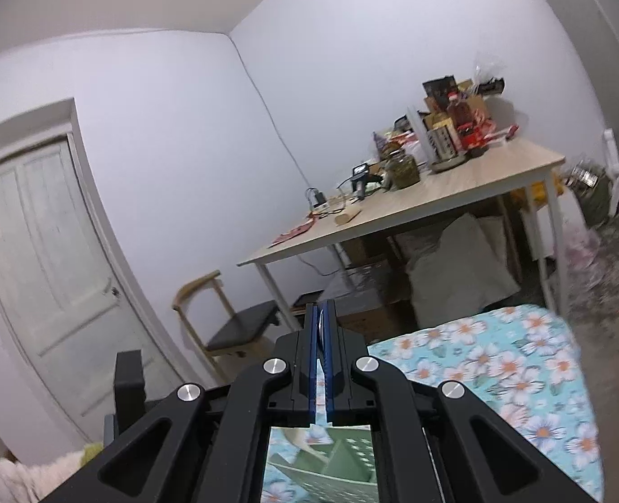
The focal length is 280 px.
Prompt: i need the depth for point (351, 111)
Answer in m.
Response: 1.915 m or so.

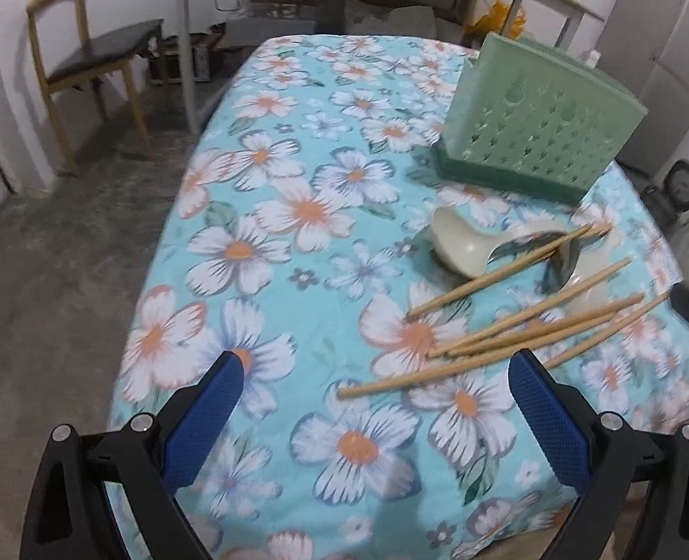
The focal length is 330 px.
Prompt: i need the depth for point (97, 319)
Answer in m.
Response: 0.649 m or so.

